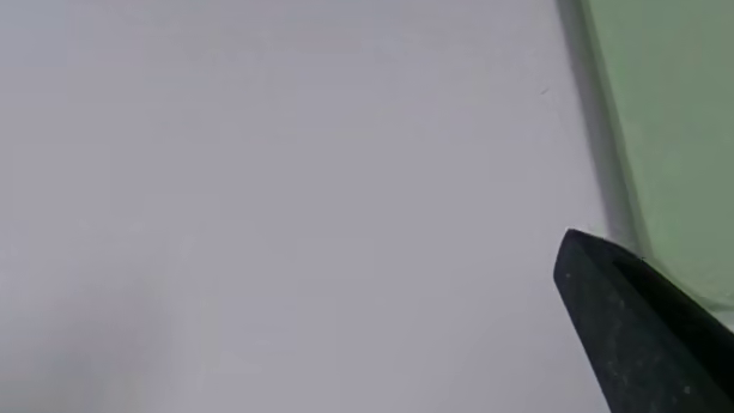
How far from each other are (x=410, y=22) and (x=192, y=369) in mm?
197

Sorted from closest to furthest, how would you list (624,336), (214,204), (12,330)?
(624,336), (12,330), (214,204)

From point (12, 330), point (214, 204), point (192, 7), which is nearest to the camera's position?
point (12, 330)

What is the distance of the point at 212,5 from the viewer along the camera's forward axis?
381mm

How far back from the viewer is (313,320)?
1.052 ft

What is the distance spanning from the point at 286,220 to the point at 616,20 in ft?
0.61

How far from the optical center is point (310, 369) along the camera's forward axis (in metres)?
0.31

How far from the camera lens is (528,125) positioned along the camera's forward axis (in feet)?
1.22

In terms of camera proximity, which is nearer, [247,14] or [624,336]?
[624,336]

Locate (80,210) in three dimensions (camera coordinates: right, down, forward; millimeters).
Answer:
(-127, 1, 328)

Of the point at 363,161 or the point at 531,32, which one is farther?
the point at 531,32

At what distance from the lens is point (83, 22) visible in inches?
14.53

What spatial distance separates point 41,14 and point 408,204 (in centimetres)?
20.2

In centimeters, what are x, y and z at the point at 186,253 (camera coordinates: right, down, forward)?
(-7.8, 2.0, 32.6)

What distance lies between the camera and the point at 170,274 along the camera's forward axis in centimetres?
32.1

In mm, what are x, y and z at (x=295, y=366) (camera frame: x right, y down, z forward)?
(-30, 65, 312)

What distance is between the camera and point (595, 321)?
120mm

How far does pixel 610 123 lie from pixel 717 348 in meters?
0.29

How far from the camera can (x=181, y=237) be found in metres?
0.33

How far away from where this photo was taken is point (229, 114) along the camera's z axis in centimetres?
35.7

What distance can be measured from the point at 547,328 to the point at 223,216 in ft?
0.47

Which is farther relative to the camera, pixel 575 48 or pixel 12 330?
pixel 575 48
